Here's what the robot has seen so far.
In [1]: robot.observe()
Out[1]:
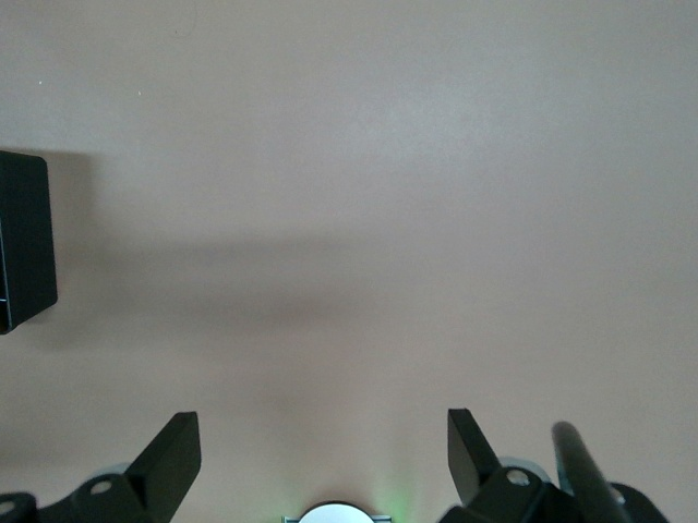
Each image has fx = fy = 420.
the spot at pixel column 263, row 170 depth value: 603 mm.
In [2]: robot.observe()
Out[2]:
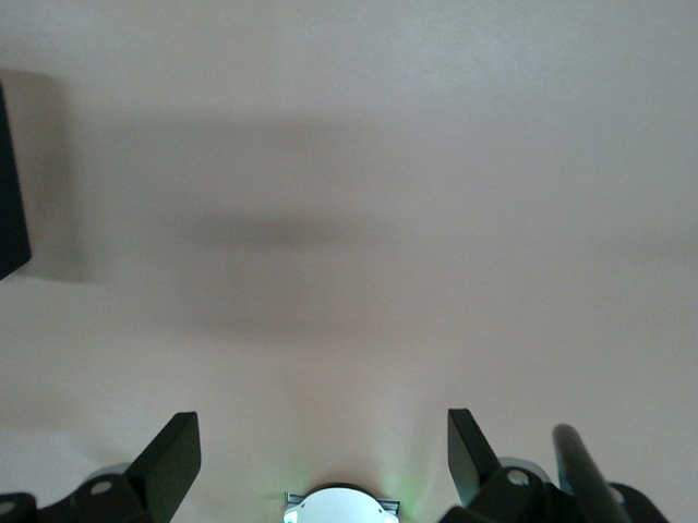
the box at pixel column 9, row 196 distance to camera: 478 mm.
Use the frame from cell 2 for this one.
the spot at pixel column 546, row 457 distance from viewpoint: 635 mm.
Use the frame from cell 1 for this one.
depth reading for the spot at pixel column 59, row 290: 648 mm.
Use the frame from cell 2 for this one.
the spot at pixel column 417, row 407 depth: 609 mm.
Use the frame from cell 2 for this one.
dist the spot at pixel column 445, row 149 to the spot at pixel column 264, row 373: 388 mm.
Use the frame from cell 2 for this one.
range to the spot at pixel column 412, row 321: 553 mm.
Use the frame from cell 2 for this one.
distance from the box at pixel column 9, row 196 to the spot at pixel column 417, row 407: 578 mm.
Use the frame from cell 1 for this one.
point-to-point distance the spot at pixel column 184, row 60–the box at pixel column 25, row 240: 323 mm.
